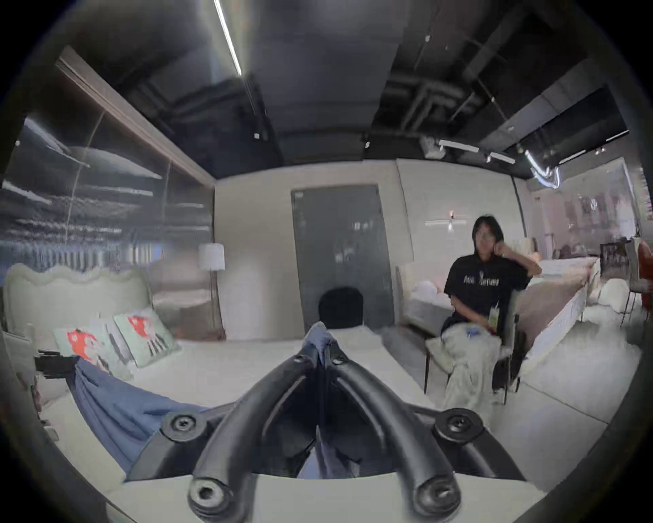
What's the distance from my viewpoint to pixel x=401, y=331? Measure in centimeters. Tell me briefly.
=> The camera sees pixel x=401, y=331 at a depth of 263.6 centimeters.
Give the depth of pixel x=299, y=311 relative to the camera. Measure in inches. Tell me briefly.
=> Relative to the camera, pixel x=299, y=311 sits at a depth of 114.9 inches.
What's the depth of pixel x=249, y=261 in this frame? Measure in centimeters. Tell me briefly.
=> Seen from the camera, pixel x=249, y=261 lies at a depth of 292.6 centimeters.
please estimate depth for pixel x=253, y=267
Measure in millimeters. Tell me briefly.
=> Measured from the camera, pixel x=253, y=267 is 2923 millimeters away.
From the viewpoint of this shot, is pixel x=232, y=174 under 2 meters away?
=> no
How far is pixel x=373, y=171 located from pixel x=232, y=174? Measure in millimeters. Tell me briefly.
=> Pixel x=373, y=171 and pixel x=232, y=174 are 2526 millimeters apart.
